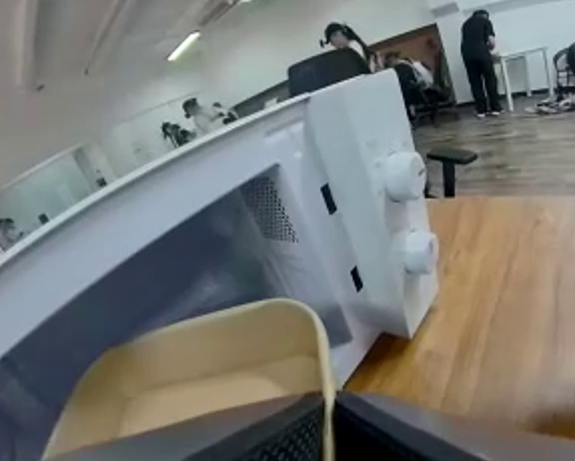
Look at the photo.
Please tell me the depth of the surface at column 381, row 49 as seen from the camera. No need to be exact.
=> Relative to the camera, the surface at column 381, row 49 sits at a depth of 4.1 meters.
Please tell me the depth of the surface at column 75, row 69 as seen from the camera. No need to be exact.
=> Relative to the camera, the surface at column 75, row 69 sits at a depth of 4.3 meters.
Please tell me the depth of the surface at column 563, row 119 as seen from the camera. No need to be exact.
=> Relative to the camera, the surface at column 563, row 119 sits at a depth of 2.4 meters.
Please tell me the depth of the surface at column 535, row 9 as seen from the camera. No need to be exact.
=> Relative to the camera, the surface at column 535, row 9 sits at a depth of 2.5 meters.
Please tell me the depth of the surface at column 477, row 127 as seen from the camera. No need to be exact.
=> Relative to the camera, the surface at column 477, row 127 sits at a depth of 3.2 meters.
